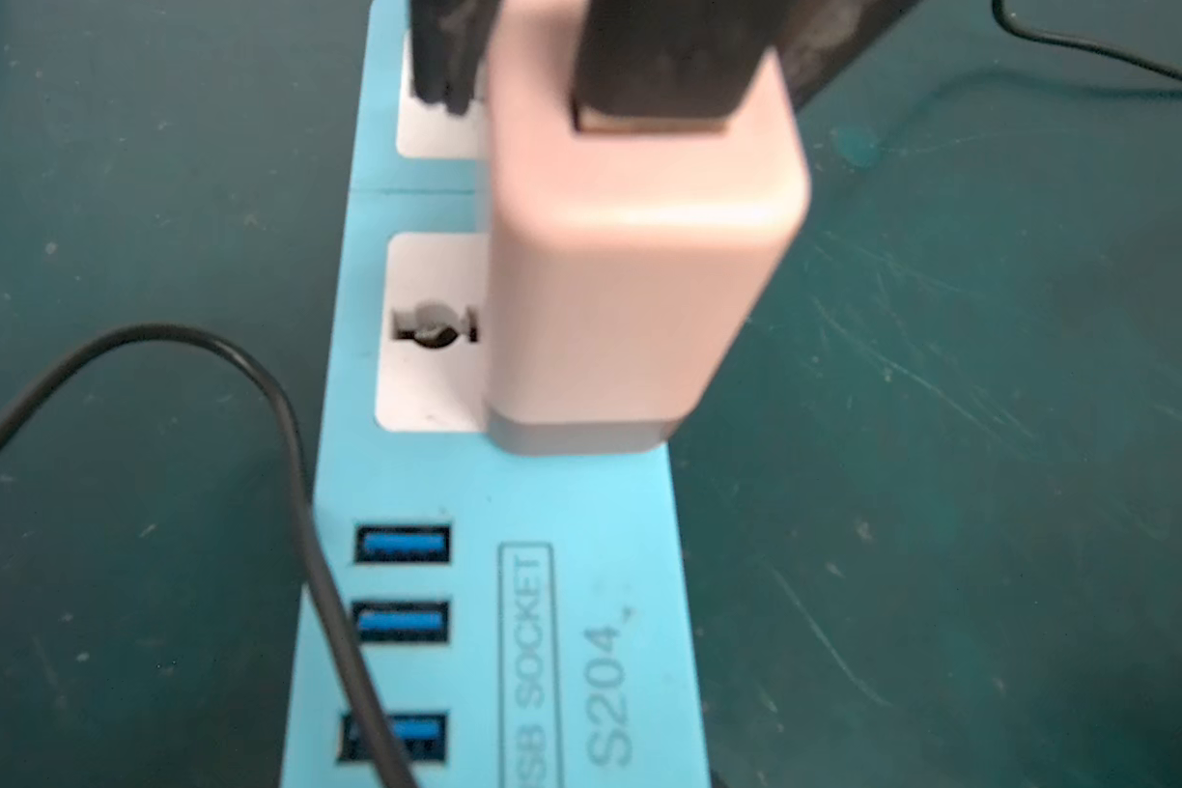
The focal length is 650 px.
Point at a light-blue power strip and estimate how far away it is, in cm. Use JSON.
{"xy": [528, 657], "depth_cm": 7.6}
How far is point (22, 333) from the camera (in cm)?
12.0
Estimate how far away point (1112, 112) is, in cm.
17.1
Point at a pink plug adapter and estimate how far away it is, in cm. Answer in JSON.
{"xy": [644, 226], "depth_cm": 5.5}
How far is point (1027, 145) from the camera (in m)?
0.163
